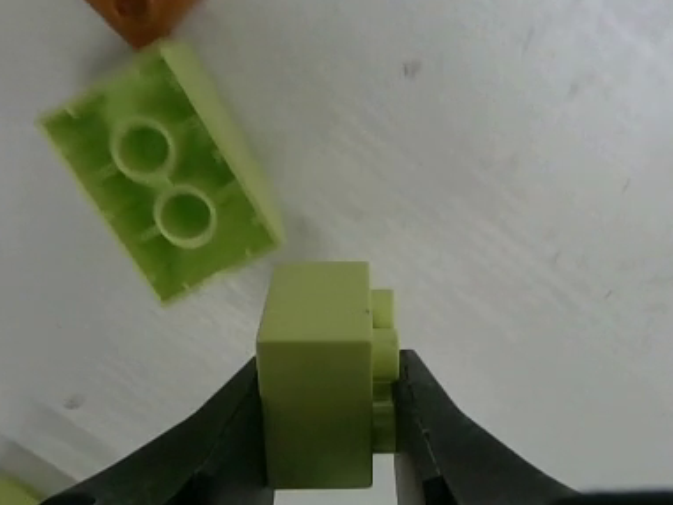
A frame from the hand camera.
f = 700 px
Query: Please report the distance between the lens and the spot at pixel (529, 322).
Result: About 18.1cm
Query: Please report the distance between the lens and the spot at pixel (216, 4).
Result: About 15.7cm
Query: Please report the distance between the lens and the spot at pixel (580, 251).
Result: About 17.4cm
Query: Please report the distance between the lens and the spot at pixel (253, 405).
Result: About 11.4cm
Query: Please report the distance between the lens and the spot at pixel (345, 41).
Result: About 15.9cm
